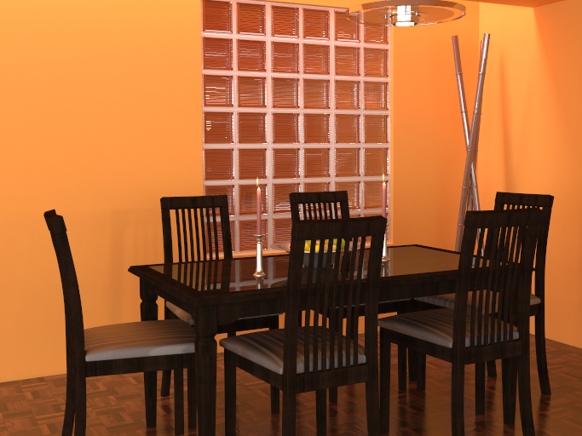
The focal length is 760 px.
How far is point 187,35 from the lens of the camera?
350 cm

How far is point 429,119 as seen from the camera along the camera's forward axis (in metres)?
4.16

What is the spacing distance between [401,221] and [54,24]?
2.04 metres

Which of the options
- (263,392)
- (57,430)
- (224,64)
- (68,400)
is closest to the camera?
(68,400)

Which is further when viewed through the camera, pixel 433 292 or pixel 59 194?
pixel 59 194

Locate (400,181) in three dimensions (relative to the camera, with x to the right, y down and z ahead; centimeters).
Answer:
(60, -20, 410)

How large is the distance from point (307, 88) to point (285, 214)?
2.14 feet

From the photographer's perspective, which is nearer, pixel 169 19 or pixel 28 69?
pixel 28 69

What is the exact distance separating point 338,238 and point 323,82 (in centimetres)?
198

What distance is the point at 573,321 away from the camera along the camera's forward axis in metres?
3.77

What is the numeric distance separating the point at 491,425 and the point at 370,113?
185cm

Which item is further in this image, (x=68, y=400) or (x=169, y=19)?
(x=169, y=19)

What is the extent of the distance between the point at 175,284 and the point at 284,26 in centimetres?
186

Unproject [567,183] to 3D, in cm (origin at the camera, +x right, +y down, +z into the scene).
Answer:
(137, -17, 375)

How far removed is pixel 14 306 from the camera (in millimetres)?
3258

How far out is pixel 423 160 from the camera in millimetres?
4162

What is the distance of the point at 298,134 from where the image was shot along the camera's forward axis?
3.82 meters

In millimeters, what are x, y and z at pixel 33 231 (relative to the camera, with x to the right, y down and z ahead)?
(-1109, 56, 3268)

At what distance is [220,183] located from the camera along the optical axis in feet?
12.0

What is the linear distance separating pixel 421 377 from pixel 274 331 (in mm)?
961

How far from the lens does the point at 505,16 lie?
407 cm

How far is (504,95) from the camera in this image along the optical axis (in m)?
4.11

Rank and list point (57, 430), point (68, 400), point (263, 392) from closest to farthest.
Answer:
point (68, 400), point (57, 430), point (263, 392)
